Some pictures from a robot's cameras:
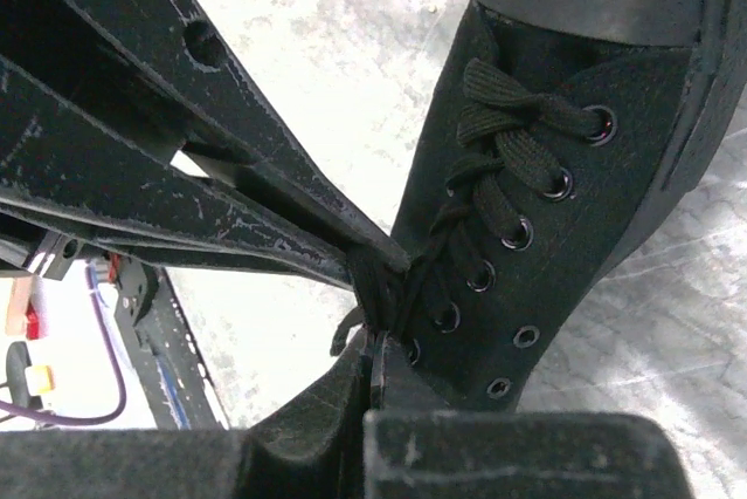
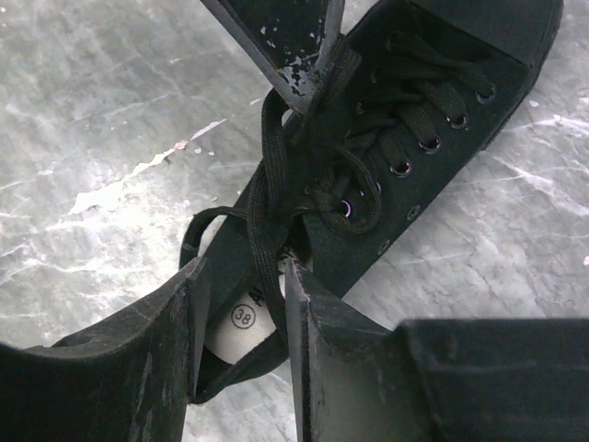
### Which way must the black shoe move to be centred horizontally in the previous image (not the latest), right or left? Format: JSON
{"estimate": "left"}

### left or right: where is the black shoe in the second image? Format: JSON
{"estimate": "right"}

